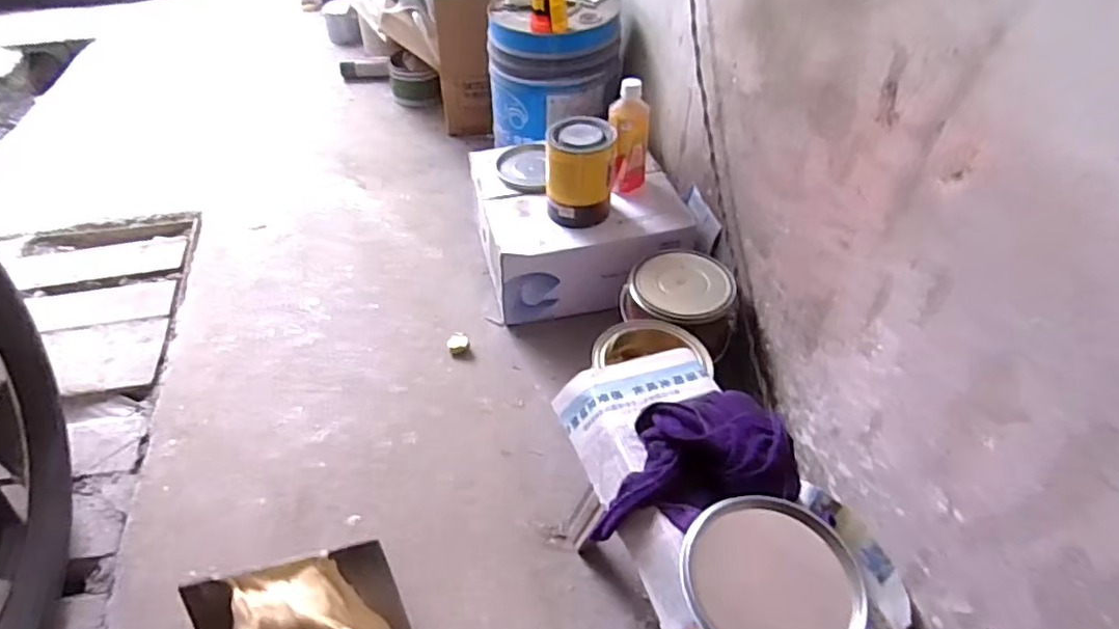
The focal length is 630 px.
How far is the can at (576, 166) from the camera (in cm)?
104.1
